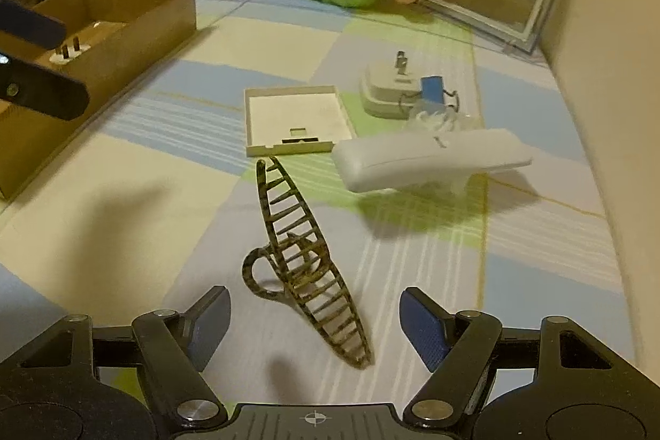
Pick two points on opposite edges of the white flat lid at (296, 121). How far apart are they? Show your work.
True size ~ 8.7 cm
Opposite edges: (244, 123), (349, 119)
Size in the image = sqrt((349 - 244)**2 + (123 - 119)**2) = 105 px
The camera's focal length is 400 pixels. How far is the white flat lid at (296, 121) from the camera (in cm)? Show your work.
Depth = focal length * true size / size in the image = 400 * 8.7 / 105 = 33.1 cm
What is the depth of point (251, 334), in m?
0.19
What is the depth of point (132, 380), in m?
0.15
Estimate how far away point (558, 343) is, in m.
0.07
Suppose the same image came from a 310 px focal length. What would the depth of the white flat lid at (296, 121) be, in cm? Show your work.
Depth = focal length * true size / size in the image = 310 * 8.7 / 105 = 25.7 cm
